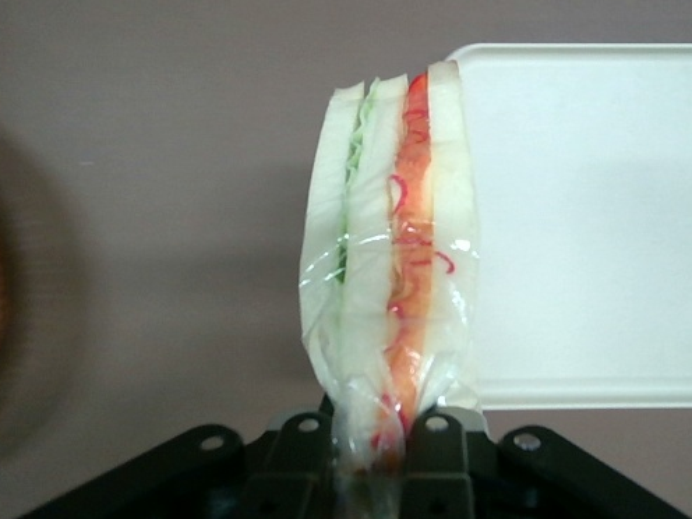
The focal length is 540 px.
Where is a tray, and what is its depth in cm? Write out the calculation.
Position in the image: (674, 193)
Edge pixels: (661, 46), (661, 406)
Size in pixels = 406 − 46 = 360 px
Actual size ≈ 26.8 cm
Distance from the camera = focal length × actual size ÷ size in pixels = 540 × 26.8 ÷ 360 = 40.2 cm
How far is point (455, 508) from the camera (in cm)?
8.5
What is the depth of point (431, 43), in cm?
39.5
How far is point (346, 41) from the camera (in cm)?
39.6
